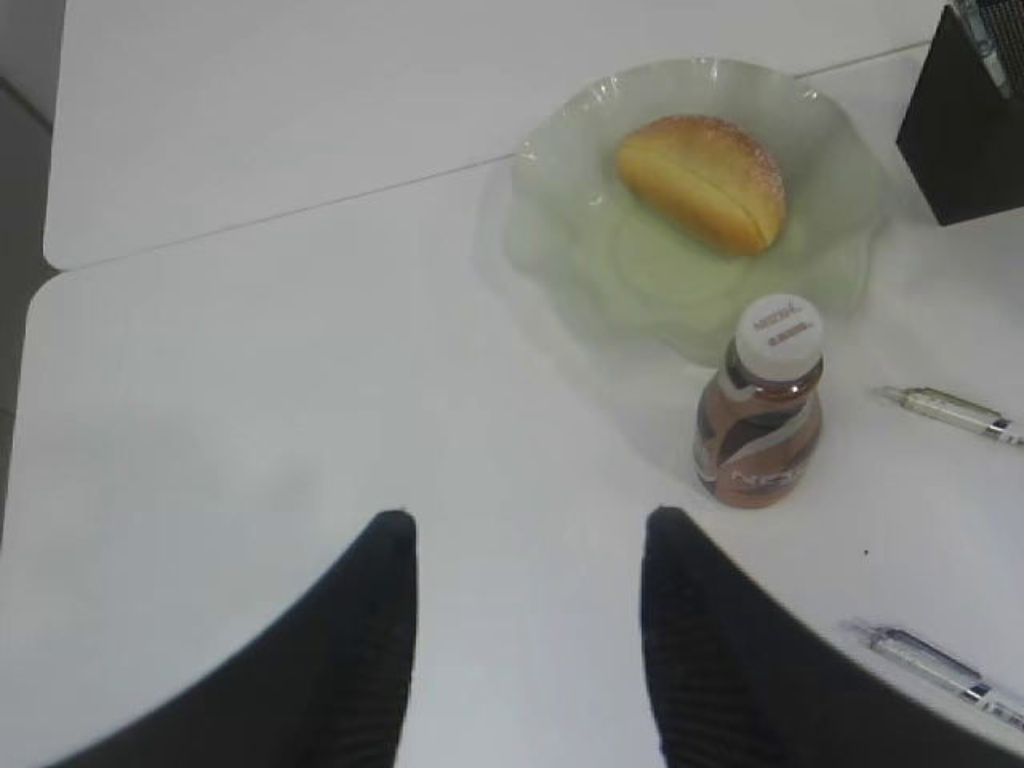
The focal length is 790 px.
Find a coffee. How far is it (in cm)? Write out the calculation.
Position in the image: (759, 408)
Endpoints: (699, 399), (819, 402)
Span in the image = sqrt((819 - 699)**2 + (402 - 399)**2) = 120 px
Actual span ~ 5.3 cm
Distance from the camera = focal length * actual span / span in the image = 790 * 5.3 / 120 = 34.9 cm
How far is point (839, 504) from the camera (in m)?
0.425
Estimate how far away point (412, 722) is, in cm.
41.3
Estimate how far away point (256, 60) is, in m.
0.663
